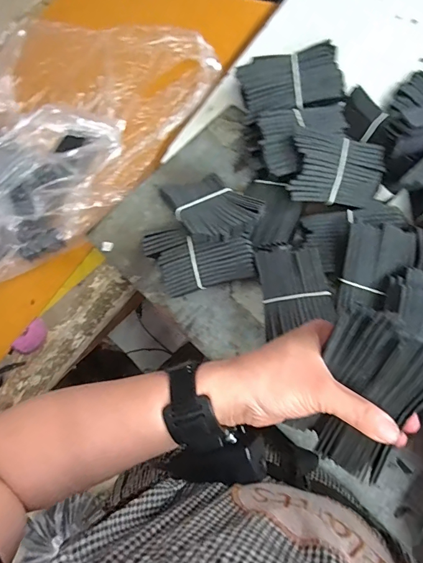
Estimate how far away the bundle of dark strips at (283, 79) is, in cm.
44.8
